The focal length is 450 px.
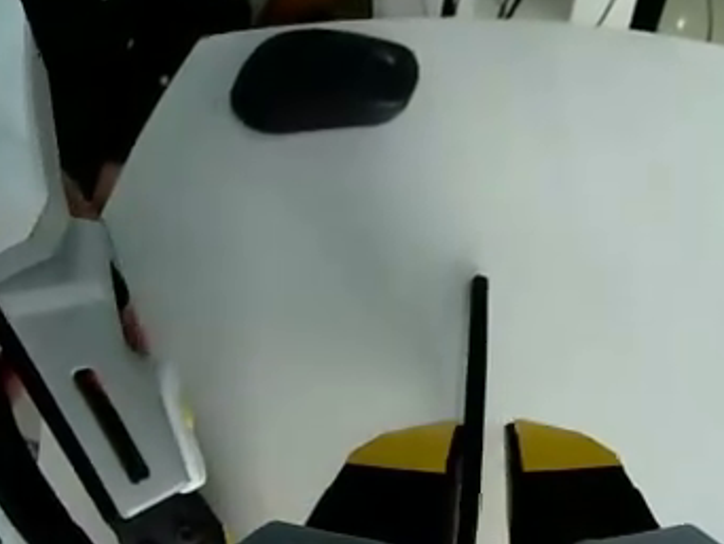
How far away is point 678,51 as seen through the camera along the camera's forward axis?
234 mm

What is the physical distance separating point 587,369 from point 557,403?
1.7 cm

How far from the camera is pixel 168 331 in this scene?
0.554 ft

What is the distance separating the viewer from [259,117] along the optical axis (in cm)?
21.2

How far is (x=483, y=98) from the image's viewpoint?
219 millimetres

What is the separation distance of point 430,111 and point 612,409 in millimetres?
165

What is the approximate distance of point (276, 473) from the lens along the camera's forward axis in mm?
138

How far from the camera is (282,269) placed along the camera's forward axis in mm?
178

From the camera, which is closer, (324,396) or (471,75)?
(324,396)

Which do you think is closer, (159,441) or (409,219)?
(159,441)

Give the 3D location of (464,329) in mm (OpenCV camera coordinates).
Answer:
(36, 21, 156)

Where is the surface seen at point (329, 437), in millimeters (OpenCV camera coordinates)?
(-13, 55, 142)

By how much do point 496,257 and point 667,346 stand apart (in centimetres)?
7.7

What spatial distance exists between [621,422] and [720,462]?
44 mm

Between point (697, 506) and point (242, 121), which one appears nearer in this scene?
point (697, 506)

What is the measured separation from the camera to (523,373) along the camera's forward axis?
0.144m

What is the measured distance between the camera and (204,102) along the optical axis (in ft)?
0.798

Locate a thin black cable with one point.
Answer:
(473,339)
